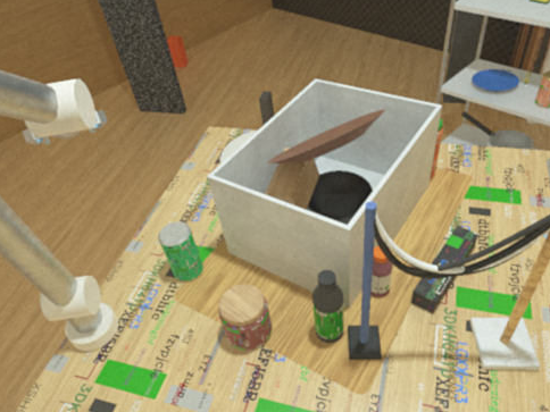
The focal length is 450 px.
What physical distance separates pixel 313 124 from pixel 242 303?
20.81 inches

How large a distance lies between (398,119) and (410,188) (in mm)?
166

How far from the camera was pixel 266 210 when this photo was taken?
0.81 metres

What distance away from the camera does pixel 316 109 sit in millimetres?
1117

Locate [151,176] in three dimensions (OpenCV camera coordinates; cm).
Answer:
(-74.4, -17.7, 272.4)

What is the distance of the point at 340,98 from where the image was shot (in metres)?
1.06

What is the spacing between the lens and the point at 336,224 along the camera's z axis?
2.380 feet

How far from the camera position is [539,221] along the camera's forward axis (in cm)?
57.0

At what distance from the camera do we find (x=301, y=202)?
98.2 centimetres

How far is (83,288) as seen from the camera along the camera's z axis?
2.576 ft

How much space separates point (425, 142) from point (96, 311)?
0.72 m

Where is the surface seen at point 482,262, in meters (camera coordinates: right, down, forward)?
(0.289, 0.079, 0.628)

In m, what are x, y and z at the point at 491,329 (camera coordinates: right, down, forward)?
(0.378, 0.216, 0.780)

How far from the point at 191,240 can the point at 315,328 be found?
0.30 m

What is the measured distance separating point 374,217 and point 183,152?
2422 mm

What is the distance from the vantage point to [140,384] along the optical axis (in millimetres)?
795

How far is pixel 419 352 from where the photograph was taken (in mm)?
780
